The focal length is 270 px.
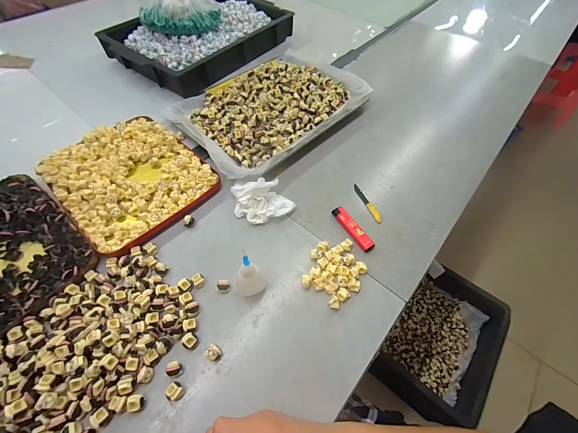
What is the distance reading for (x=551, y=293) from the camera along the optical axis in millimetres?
1492

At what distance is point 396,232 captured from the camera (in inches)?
15.61

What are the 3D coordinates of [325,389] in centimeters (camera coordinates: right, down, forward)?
(4.0, 19.0, 29.0)

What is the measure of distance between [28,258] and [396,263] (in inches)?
19.55

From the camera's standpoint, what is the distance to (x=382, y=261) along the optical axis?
1.218ft

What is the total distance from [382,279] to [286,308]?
13.4 cm

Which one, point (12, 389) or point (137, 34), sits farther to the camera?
point (137, 34)

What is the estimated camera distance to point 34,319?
304 millimetres

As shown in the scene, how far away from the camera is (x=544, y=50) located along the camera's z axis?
2.500ft

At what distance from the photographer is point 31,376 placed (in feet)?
0.88

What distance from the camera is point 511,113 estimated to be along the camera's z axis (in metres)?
0.58

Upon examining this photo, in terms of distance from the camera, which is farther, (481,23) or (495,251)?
(495,251)

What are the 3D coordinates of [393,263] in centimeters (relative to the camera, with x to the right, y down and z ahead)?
(14.5, 6.6, 36.9)

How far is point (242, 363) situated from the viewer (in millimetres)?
299

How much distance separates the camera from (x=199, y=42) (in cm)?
60.1

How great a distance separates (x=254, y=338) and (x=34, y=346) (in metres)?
0.24

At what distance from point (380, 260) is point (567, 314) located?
1.85 m

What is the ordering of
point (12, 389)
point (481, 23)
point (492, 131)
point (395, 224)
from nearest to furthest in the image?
point (12, 389), point (395, 224), point (492, 131), point (481, 23)

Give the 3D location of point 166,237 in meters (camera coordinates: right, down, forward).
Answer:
(-0.177, 0.031, 0.382)

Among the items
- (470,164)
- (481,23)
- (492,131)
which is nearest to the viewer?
(470,164)

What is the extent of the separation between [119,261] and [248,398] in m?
0.23

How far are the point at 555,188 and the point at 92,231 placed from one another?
193.0 centimetres

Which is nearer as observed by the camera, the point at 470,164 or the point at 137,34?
the point at 470,164
